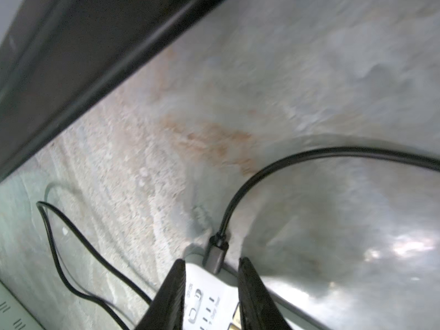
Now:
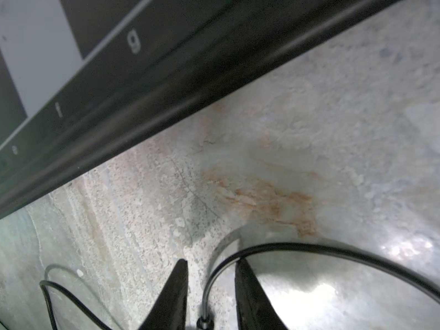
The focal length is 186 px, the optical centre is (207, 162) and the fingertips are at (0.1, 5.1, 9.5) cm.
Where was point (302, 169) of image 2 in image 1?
[243, 108]
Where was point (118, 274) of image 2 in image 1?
[96, 228]
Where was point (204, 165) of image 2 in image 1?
[161, 112]
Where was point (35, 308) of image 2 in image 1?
[30, 268]
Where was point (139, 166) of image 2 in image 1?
[108, 120]
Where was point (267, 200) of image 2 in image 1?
[215, 142]
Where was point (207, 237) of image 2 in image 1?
[166, 184]
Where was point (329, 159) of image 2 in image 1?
[265, 95]
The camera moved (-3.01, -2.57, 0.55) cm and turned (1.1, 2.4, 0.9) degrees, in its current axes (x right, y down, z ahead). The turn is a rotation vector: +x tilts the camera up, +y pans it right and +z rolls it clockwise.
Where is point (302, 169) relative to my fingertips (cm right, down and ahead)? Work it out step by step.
Match in image 1: (243, 108)
Lens distortion: small
With the camera's turn undone = (243, 108) rotated by (-1.1, -2.4, -0.9) degrees = (234, 112)
Parallax in x = 234 - 302 = -68 px
Pixels from centre = 234 - 207 = 27 px
Depth = (focal length * move right - pixels from centre * move ahead) / parallax = (186 * (-3.01) - 27 * 0.55) / (-68) = (-559.86 - 14.85) / (-68) = -574.71 / (-68) = 8.5 cm
Right of the camera = (x - centre x) * depth / focal length = (302 - 207) * 8.5 / 186 = 4.3 cm
Down from the camera = (y - centre y) * depth / focal length = (169 - 162) * 8.5 / 186 = 0.3 cm
Offset = (right, down, depth) - fingertips = (4.3, 0.3, 8.5) - (0.1, 5.1, 9.5) = (4.2, -4.8, -1.0) cm
Between the fingers? no
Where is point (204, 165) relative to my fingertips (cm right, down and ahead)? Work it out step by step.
Match in image 1: (161, 112)
Lens distortion: small
With the camera's turn undone = (161, 112) rotated by (-1.1, -2.4, -0.9) degrees = (152, 116)
Parallax in x = 152 - 204 = -52 px
Pixels from centre = 152 - 207 = -55 px
Depth = (focal length * move right - pixels from centre * move ahead) / parallax = (186 * (-3.01) - (-55) * 0.55) / (-52) = (-559.86 - (-30.25)) / (-52) = -529.61 / (-52) = 10.2 cm
Right of the camera = (x - centre x) * depth / focal length = (204 - 207) * 10.2 / 186 = -0.2 cm
Down from the camera = (y - centre y) * depth / focal length = (165 - 162) * 10.2 / 186 = 0.2 cm
Offset = (right, down, depth) - fingertips = (-0.2, 0.2, 10.2) - (0.1, 5.1, 9.5) = (-0.3, -4.9, 0.7) cm
Between the fingers? no
